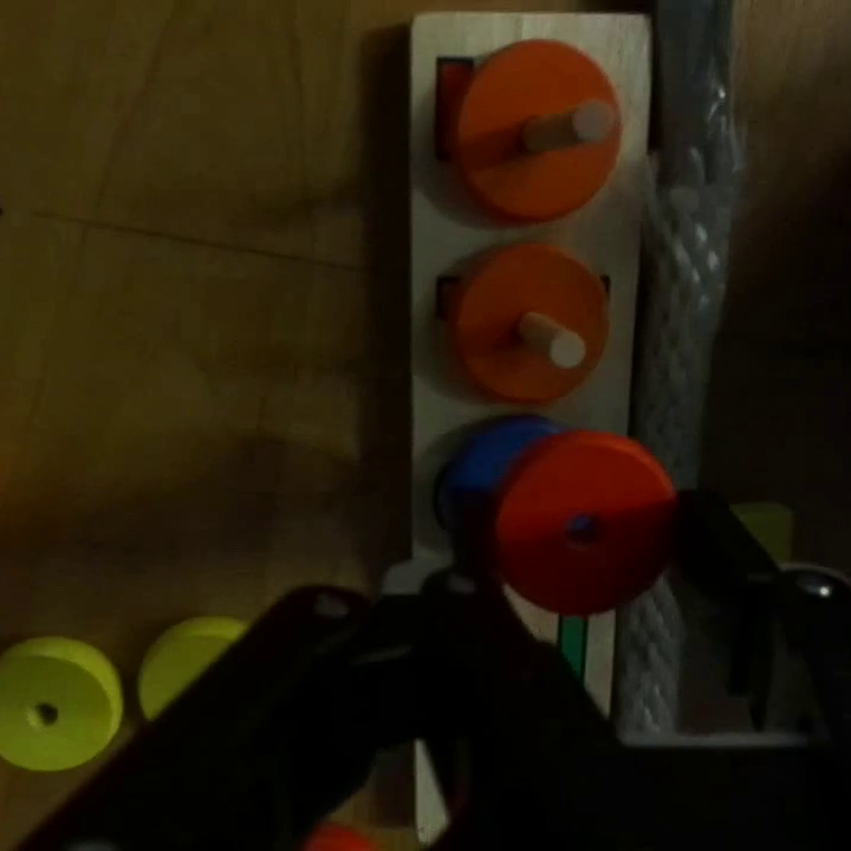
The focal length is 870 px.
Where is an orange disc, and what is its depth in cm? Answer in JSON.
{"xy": [586, 500], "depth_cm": 16.1}
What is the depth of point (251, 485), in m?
0.22
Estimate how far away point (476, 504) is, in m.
0.17
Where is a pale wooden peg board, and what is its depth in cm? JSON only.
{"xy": [597, 232], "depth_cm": 19.6}
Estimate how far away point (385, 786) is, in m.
0.25
